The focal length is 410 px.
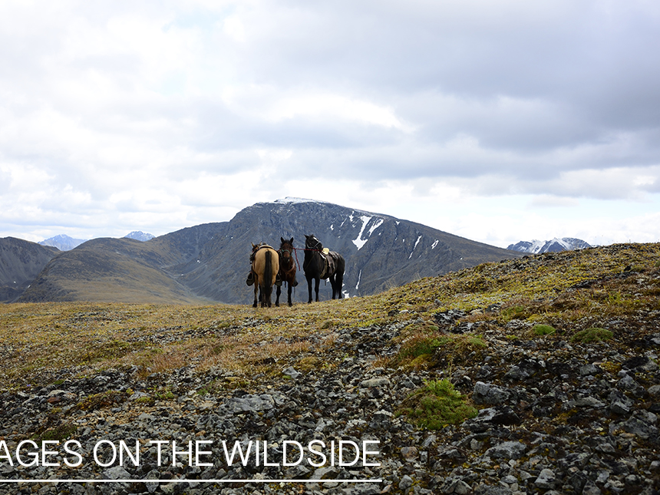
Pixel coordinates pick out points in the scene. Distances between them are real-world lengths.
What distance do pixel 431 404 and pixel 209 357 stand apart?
7275mm

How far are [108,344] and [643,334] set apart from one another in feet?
57.5

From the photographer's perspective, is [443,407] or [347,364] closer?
[443,407]

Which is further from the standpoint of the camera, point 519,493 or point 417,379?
point 417,379

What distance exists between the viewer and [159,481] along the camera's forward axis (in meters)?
6.12

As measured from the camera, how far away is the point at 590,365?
7604mm

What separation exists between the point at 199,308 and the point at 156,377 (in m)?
22.5

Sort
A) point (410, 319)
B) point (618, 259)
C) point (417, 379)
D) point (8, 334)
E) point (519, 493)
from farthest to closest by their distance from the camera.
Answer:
point (8, 334)
point (618, 259)
point (410, 319)
point (417, 379)
point (519, 493)

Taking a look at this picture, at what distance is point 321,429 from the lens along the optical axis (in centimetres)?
734

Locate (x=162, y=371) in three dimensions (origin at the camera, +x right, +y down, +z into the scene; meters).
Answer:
(-4.79, 3.55, 11.21)

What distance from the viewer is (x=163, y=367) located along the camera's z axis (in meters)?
11.4

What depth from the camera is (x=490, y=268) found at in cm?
2135

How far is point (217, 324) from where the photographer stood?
19.8 metres

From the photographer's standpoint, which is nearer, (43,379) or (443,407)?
(443,407)

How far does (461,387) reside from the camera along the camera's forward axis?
317 inches

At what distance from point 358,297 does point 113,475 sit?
2187 cm

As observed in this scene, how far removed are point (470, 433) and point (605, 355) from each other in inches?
127

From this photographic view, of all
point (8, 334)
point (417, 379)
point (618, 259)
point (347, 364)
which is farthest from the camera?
point (8, 334)

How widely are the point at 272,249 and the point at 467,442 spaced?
21.7m

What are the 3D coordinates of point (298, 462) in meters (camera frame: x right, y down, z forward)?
(-0.53, 3.46, 6.57)

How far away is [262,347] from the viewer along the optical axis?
12751 millimetres

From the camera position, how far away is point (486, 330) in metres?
10.6

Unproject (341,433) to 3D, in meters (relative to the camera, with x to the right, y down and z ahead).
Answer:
(0.16, 3.27, 7.20)
